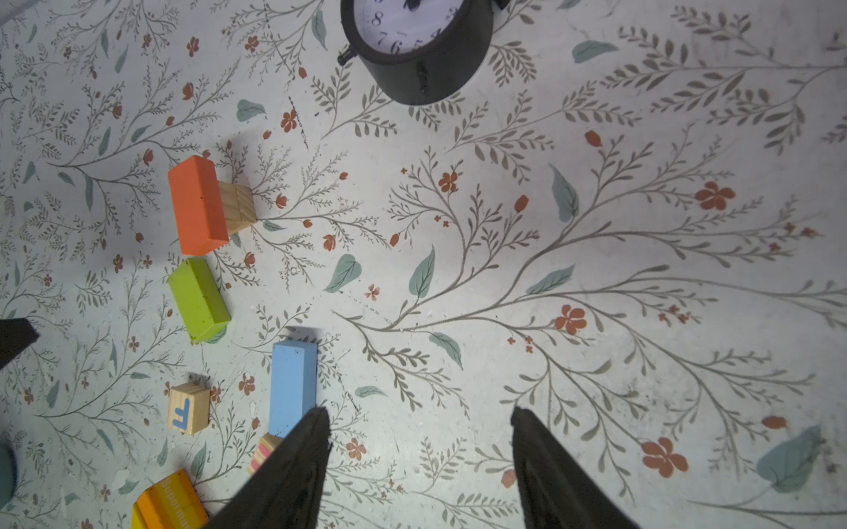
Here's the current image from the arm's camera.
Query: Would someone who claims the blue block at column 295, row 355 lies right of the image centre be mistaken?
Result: Yes.
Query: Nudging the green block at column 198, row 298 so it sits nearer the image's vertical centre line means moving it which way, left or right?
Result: Right.
